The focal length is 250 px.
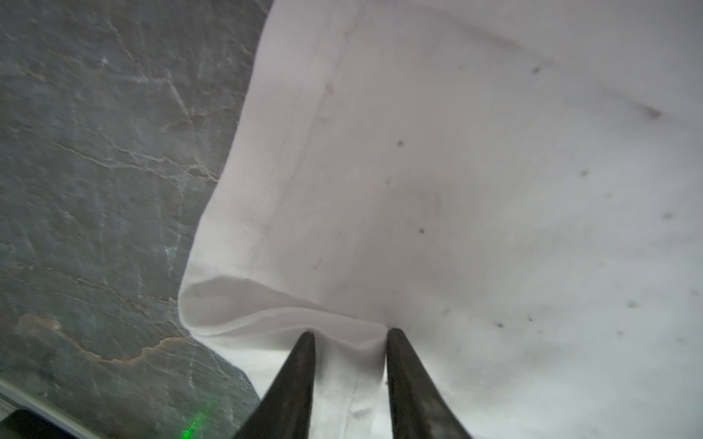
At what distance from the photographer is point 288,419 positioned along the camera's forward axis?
2.45 inches

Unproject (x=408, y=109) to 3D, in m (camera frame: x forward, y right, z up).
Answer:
(0.077, 0.018, 0.030)

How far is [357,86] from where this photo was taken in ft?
0.255

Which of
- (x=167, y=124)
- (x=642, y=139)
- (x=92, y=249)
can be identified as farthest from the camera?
(x=92, y=249)

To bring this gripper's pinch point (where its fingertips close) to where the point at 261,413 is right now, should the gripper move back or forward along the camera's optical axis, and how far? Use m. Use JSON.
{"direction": "back", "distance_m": 0.034}

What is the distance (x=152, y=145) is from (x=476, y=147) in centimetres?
11.7

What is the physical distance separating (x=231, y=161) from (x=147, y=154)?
0.036 meters

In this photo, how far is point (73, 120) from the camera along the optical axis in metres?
0.097

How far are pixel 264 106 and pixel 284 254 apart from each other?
0.051 metres

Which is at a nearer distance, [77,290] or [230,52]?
[230,52]

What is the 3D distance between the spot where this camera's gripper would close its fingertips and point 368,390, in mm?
20

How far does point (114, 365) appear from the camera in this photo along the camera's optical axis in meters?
0.133

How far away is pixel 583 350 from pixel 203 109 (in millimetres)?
158

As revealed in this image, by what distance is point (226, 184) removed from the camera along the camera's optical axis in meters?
0.094

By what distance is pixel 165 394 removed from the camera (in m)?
0.132

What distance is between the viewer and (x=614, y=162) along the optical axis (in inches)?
2.83

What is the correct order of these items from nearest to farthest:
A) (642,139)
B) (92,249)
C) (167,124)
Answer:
1. (642,139)
2. (167,124)
3. (92,249)

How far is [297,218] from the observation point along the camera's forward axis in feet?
0.302

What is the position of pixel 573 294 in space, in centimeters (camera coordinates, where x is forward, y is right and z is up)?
(8.4, 7.6, -2.7)

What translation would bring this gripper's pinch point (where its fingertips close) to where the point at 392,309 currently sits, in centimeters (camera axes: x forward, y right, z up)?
(0.2, 1.7, 1.5)

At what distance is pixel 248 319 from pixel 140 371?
0.084 m

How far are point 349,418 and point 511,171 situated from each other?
0.111m

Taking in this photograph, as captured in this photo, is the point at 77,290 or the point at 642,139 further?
the point at 77,290

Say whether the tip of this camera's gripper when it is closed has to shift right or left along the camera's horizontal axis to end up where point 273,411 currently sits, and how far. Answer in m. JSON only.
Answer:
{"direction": "left", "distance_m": 0.018}

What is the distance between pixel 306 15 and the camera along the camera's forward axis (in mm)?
75

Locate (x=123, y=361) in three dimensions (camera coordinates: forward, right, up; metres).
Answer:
(0.131, -0.120, -0.075)
